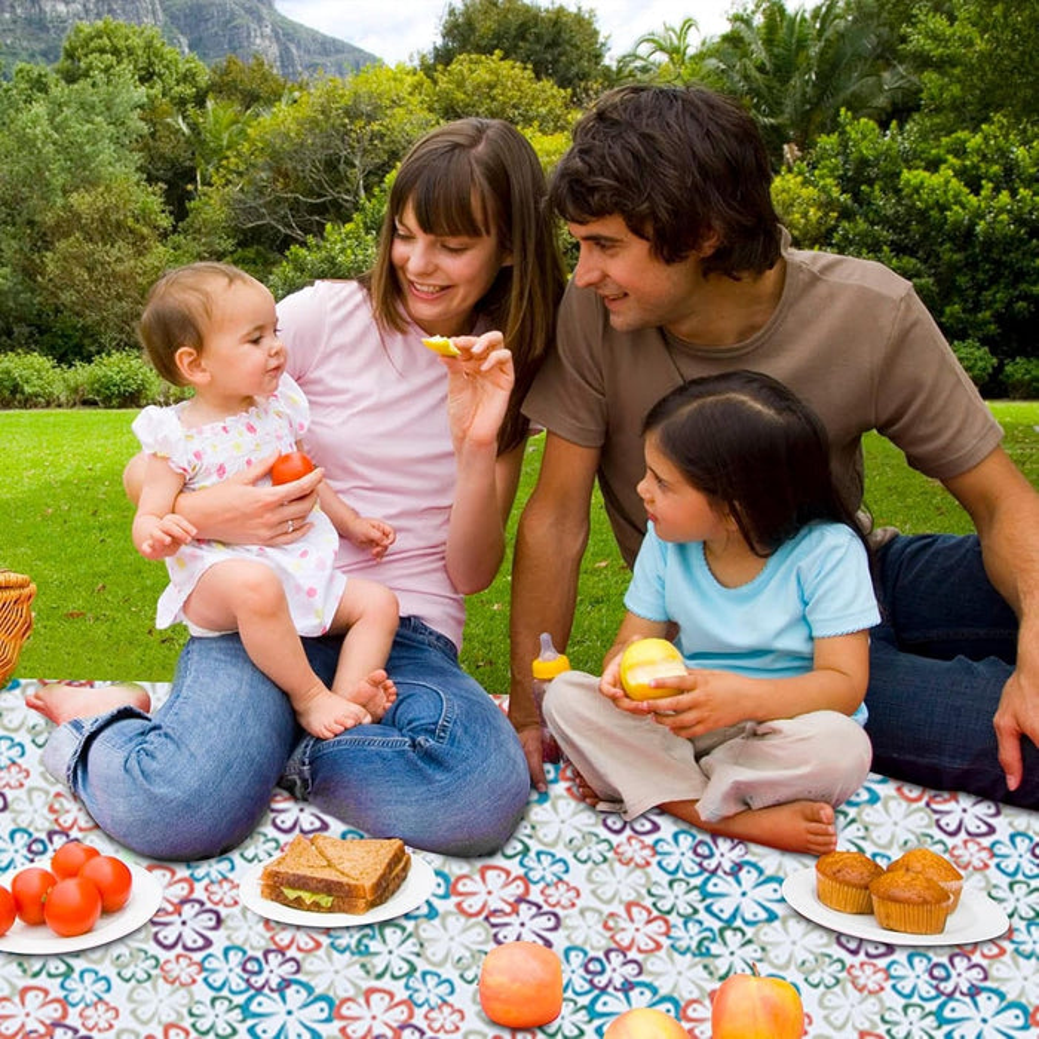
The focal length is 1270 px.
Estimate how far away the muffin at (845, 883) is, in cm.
279.1
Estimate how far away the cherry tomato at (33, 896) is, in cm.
264.8
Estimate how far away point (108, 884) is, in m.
2.69
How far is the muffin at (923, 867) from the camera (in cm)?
280.5
